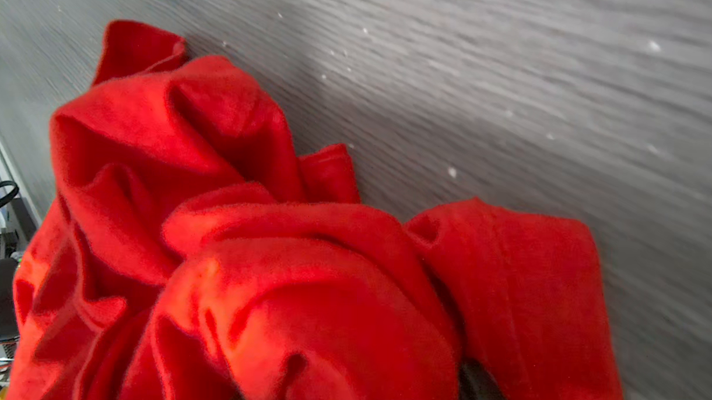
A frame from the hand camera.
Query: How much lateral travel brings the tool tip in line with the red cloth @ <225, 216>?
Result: 32 mm left
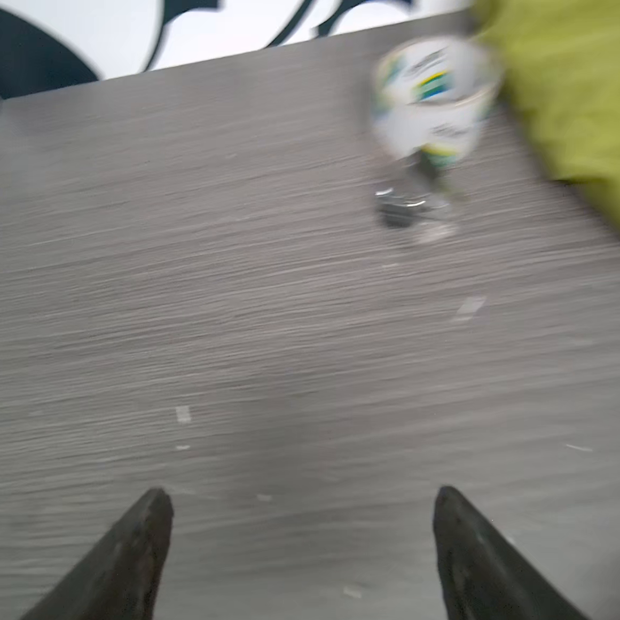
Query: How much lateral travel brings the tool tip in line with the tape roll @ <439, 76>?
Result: 124 mm right
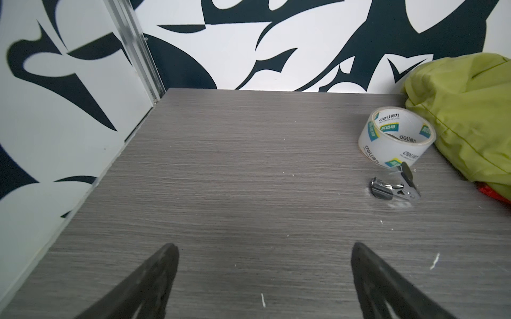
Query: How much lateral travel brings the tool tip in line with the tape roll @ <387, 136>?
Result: 179 mm right
